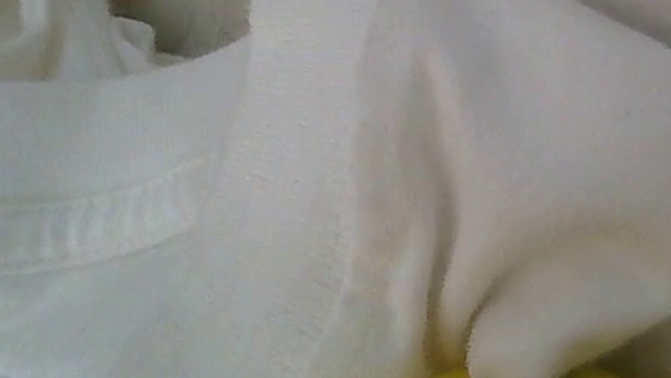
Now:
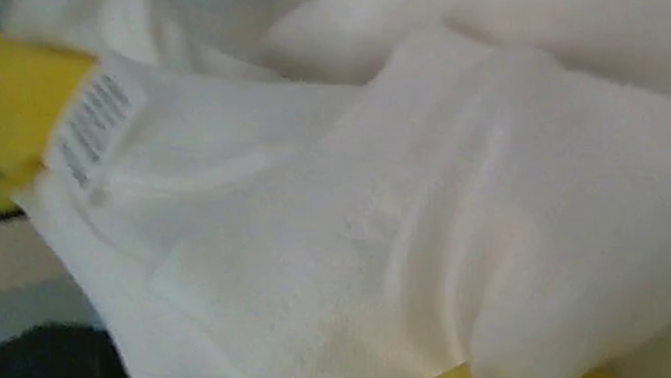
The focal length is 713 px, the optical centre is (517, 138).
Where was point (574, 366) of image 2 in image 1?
moved
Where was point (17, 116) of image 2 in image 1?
out of view
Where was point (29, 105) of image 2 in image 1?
out of view
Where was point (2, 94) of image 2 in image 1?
out of view
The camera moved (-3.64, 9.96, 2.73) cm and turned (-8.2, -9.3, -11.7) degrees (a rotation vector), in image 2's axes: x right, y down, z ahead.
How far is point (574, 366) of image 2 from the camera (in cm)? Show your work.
Match in image 1: it moved, so can't triangulate
Estimated depth ≈ 7.8 cm
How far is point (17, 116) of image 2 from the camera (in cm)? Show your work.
Match in image 1: out of view, so can't triangulate
Estimated depth ≈ 18.4 cm
